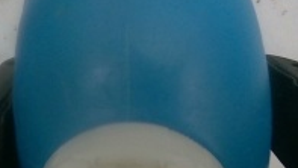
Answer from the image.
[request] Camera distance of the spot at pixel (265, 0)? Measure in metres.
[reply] 0.214
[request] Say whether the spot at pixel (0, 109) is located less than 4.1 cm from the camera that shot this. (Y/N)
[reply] N
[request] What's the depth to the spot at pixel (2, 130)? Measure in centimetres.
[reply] 7.0
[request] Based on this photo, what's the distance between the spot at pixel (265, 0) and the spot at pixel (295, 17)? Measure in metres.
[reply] 0.023
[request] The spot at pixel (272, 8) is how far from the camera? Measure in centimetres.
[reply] 21.6
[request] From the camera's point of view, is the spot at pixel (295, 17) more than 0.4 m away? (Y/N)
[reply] N
